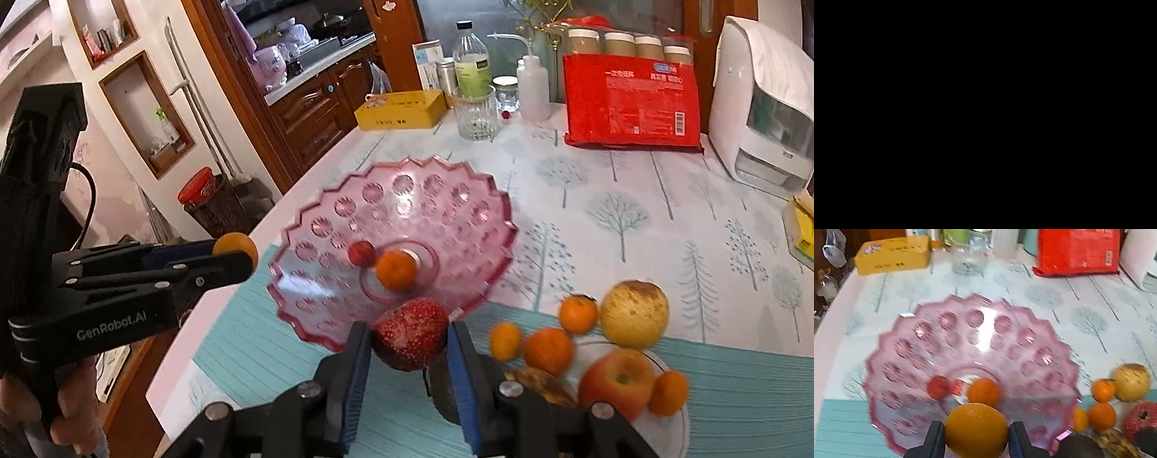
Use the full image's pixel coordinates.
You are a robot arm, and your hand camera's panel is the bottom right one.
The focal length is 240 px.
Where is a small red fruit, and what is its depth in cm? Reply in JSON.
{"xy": [938, 387], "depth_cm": 32.1}
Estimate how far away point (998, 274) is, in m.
0.54
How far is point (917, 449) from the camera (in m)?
0.10
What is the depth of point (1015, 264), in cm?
57.2
